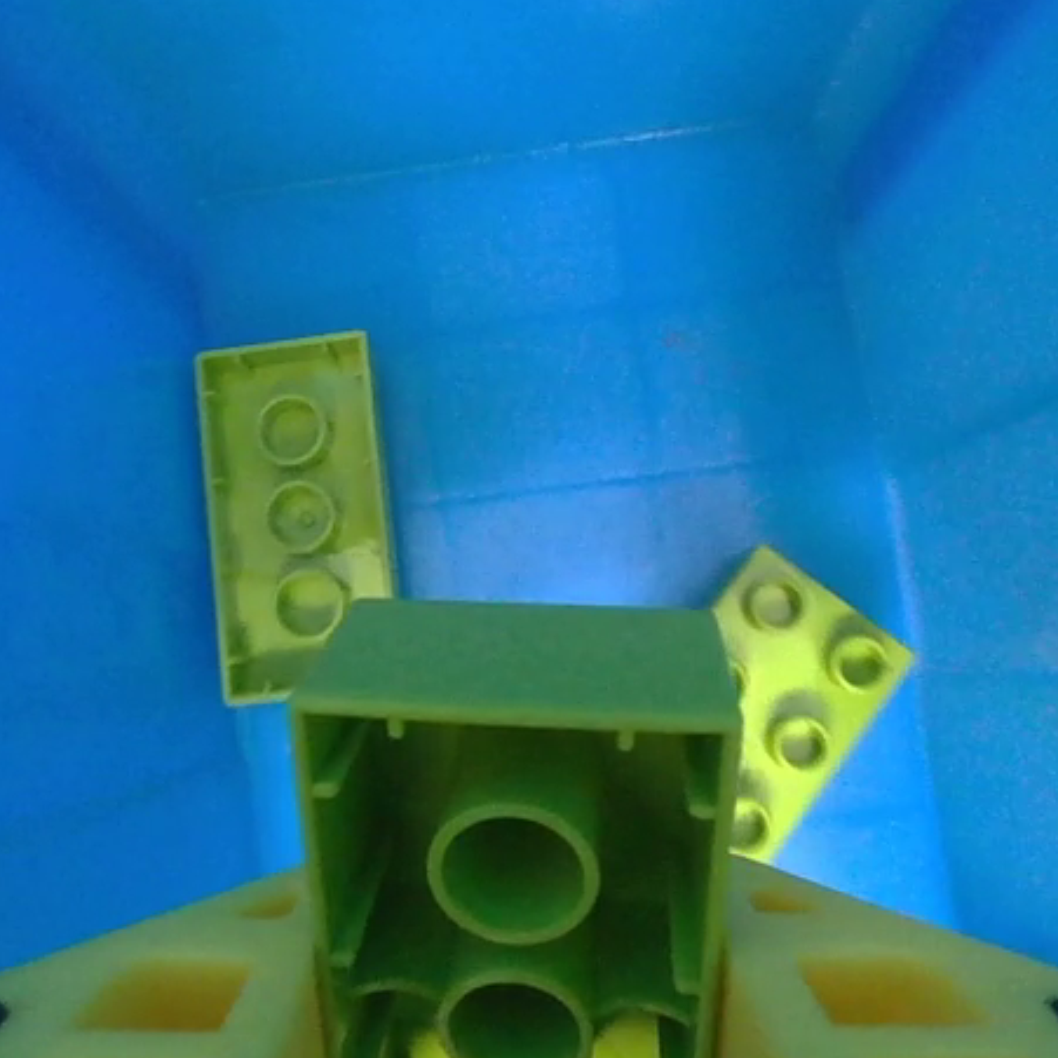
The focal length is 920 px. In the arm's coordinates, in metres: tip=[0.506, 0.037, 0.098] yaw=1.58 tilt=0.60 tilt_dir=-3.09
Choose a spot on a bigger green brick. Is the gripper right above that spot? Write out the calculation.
Bigger green brick: at (519, 765)
Where the gripper would land: (519, 904)
Offset right in the picture ≈ 0.000 m
Offset up in the picture ≈ 0.015 m
Picture right, in the arm's axes = (cos(yaw), sin(yaw)) = (cos(1.58), sin(1.58)) = (-0.009, 1.000)
Picture up, in the arm's axes = (-sin(yaw), cos(yaw)) = (-1.000, -0.009)
Move = offset right × picture right + offset up × picture up = 0.000 × (-0.009, 1.000) + 0.015 × (-1.000, -0.009) = (-0.015, 0.000) m
Goal = tip + move = (0.506, 0.037) + (-0.015, 0.000) = (0.491, 0.037) m
Length of the move = √((-0.015)² + 0.000²) = 0.015 m
Lined up (within 0.02 m)? 0.015 < 0.02, so yes
